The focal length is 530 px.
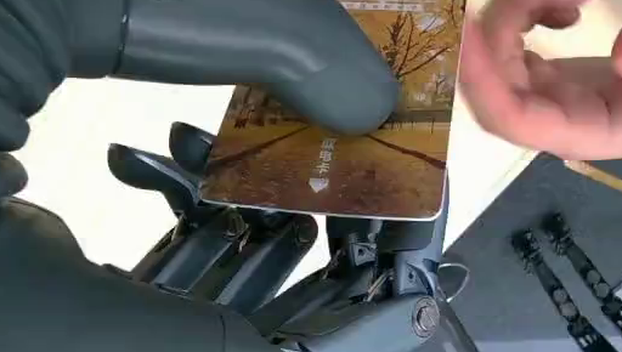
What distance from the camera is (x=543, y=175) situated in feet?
6.396

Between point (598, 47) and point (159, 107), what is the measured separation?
34.9 centimetres

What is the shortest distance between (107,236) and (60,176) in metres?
0.058

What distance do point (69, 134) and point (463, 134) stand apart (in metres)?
0.273

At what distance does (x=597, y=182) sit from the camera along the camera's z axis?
6.956 feet

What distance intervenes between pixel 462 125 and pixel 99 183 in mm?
259

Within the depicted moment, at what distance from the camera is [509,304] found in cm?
251.7

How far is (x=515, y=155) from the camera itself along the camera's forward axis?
462 mm

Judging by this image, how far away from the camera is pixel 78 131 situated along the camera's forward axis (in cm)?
31.0

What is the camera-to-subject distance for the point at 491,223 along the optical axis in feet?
6.625

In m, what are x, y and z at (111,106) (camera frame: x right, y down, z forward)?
(-0.107, -0.038, 0.307)

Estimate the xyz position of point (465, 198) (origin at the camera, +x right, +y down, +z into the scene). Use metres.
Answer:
(0.144, 0.021, 0.475)

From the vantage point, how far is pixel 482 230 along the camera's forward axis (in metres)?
2.019

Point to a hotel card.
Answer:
(383, 165)

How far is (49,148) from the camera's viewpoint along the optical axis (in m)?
0.310
